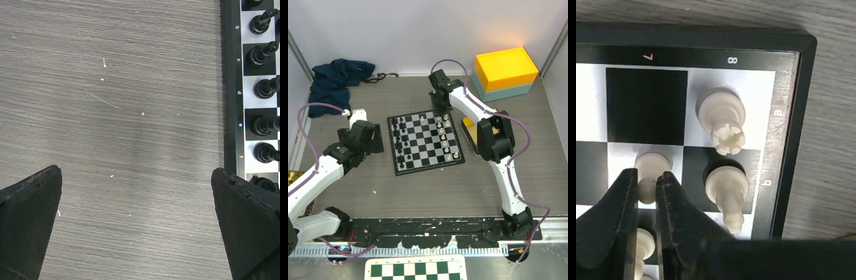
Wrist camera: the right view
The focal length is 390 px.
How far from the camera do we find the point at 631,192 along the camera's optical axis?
0.375 ft

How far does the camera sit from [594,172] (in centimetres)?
16.2

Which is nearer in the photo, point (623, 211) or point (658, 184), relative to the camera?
point (623, 211)

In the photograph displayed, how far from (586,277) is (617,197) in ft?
0.21

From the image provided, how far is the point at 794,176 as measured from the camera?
0.19 meters

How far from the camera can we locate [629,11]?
152mm

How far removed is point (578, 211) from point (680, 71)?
78mm

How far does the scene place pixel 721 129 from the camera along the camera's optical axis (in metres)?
0.13

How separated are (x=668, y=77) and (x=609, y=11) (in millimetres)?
37

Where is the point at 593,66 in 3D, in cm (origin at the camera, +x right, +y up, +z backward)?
(-4.7, 2.8, -14.3)

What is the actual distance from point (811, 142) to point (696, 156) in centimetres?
5.5

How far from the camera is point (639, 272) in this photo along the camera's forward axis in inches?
6.96

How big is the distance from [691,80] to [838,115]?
69 mm

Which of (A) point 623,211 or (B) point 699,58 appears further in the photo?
(B) point 699,58

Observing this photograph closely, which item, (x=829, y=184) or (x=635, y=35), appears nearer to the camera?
(x=635, y=35)

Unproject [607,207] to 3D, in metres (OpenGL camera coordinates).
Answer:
(-0.028, -0.018, -0.099)

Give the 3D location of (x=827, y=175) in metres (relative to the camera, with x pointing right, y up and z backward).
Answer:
(0.051, -0.017, -0.191)

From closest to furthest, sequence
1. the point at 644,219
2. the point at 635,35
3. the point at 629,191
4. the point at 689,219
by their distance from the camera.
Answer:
the point at 689,219
the point at 629,191
the point at 635,35
the point at 644,219

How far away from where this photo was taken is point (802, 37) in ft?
0.49

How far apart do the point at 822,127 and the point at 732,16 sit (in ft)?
0.21

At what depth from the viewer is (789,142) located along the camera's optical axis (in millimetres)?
164

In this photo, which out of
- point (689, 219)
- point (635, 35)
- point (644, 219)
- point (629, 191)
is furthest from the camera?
point (644, 219)

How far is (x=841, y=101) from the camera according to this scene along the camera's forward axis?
0.579 feet
